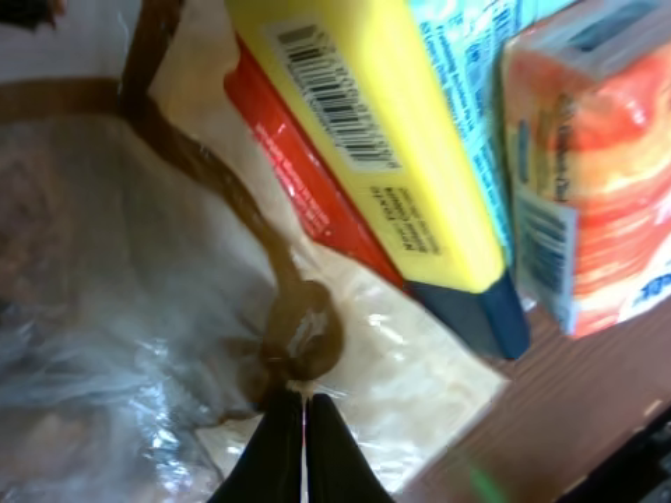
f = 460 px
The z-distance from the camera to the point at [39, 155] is 0.08 metres.
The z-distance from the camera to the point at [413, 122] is 0.07 metres.
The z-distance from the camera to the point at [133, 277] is 0.09 metres.
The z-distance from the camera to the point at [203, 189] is 0.09 metres.
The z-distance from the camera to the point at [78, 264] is 0.09 metres.
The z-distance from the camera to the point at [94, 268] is 0.09 metres.
